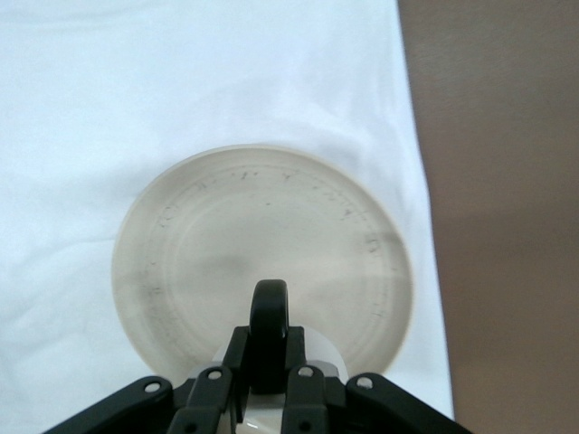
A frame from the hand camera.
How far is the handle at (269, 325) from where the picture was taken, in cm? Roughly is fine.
15 centimetres.

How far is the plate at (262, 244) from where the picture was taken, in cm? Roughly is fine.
27 centimetres.

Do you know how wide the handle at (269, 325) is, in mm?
16 millimetres.

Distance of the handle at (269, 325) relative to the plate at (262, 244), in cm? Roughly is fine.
12 centimetres.

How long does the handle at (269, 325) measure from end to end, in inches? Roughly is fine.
2 inches.

